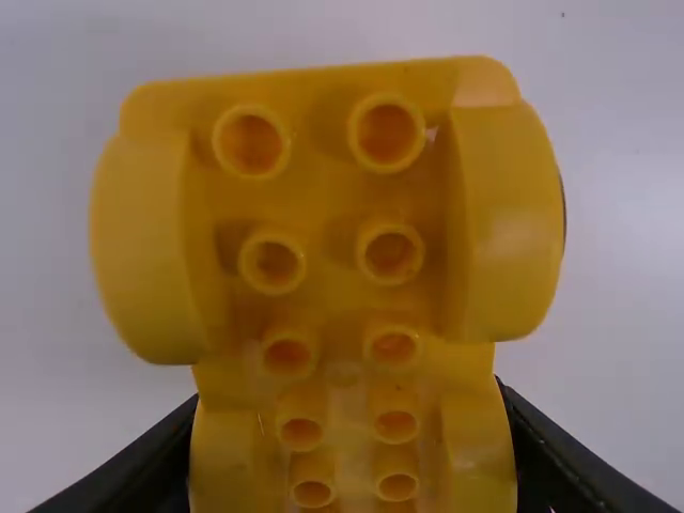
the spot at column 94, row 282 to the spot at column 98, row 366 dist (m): 0.029
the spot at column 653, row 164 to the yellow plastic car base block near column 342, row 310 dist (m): 0.118
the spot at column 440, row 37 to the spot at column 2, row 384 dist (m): 0.167
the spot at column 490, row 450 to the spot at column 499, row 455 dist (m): 0.006
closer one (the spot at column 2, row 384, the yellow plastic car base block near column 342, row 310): yellow plastic car base block near column 342, row 310
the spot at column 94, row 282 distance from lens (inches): 4.8
